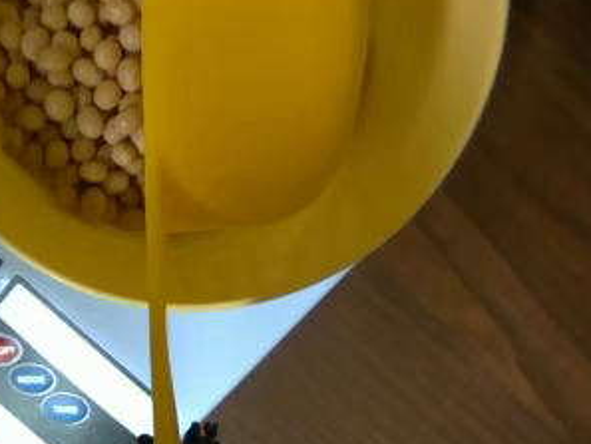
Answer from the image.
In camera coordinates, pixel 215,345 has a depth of 19.5 cm.
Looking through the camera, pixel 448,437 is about 23.4 cm away.
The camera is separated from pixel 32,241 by 12.8 cm.
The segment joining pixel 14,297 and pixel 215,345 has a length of 6.4 cm.
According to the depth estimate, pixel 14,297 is 18.4 cm from the camera.
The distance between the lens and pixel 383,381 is 22.8 cm.
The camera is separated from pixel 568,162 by 23.0 cm.
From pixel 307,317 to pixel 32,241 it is 11.4 cm.
